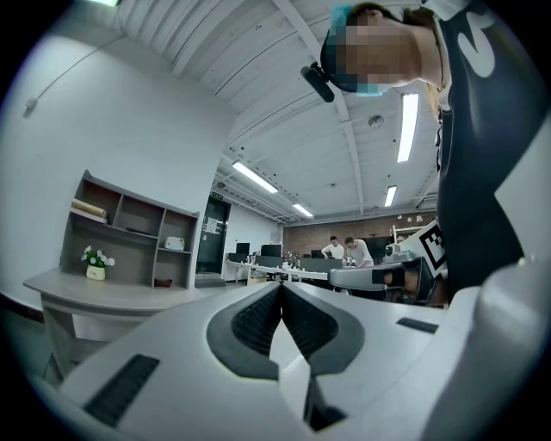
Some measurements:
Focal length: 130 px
Compare the depth of the surface at (321, 102) and the surface at (351, 141); which is closer to the camera?
surface at (321, 102)
Not the pixel distance, the real one: how far is the surface at (225, 183) from the surface at (343, 189) in feet?
10.6
Camera distance of the surface at (225, 183) in feet?
10.5
What distance separates the surface at (171, 161) from the camera in feet?
2.9
Of the two, the surface at (199, 294) and the surface at (343, 189), which is closest to the camera?
surface at (199, 294)
How far does the surface at (219, 130) lie from the point of view of this shot in feet?
4.3
